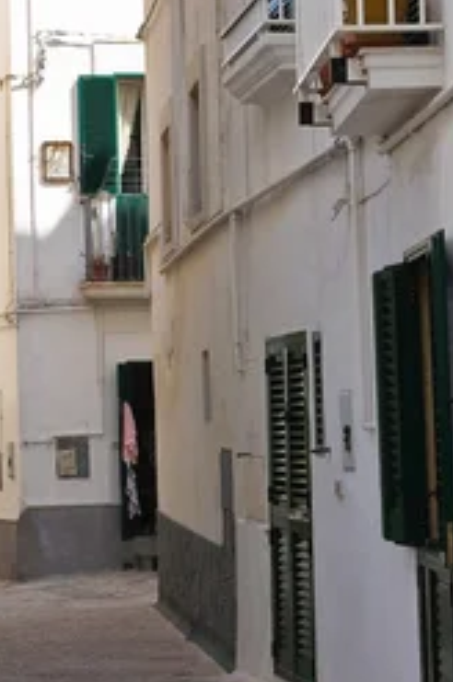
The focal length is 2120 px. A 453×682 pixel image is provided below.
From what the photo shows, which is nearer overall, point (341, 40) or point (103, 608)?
point (341, 40)

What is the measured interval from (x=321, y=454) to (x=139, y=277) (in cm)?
1485

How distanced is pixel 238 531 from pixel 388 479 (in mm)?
6152

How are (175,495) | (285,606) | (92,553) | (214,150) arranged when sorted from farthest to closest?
(92,553), (175,495), (214,150), (285,606)

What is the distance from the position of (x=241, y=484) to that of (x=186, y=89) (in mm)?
4075

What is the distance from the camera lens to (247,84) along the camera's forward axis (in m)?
13.2

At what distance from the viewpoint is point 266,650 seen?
14359mm

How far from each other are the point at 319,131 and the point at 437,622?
3.75 metres

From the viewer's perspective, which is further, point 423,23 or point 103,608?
point 103,608

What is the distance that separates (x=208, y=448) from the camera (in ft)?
56.8

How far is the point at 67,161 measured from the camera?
27.0 m

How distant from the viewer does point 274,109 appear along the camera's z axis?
1382cm

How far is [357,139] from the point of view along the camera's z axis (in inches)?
434

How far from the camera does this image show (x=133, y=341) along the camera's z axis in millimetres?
27247

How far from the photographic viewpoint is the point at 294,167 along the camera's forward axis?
43.0ft

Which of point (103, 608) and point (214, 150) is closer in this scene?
point (214, 150)

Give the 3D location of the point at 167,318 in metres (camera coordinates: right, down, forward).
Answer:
(-0.58, -0.21, 20.50)

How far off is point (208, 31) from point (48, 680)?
5202 mm

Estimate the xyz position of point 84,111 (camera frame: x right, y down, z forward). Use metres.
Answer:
(-1.82, -2.93, 26.93)

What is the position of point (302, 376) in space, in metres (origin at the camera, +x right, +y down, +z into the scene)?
(0.46, 0.22, 12.90)

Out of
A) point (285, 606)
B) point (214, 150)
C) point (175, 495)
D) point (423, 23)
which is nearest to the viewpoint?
point (423, 23)

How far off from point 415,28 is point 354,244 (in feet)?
7.87

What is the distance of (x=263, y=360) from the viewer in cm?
1458
